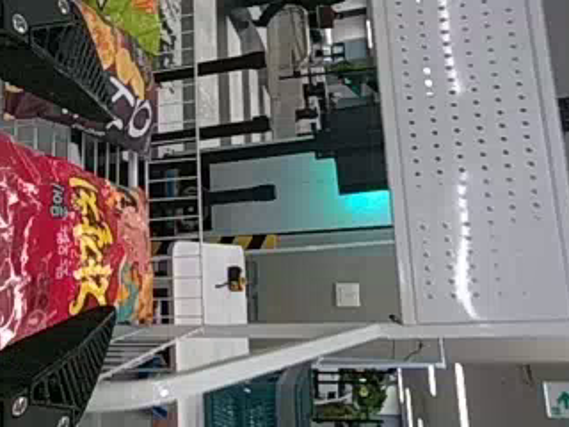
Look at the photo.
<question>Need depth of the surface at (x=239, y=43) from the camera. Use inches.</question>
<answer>Maybe 192 inches.</answer>
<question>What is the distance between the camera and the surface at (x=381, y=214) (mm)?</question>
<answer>The depth is 2065 millimeters.</answer>
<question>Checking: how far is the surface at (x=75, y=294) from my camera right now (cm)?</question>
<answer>Roughly 32 centimeters.</answer>
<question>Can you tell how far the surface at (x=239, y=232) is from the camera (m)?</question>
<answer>2.18 meters or so.</answer>
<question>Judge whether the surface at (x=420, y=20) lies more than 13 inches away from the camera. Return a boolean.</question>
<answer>true</answer>
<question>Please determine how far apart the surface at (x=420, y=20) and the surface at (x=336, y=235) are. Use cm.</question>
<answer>My estimate is 168 centimeters.</answer>
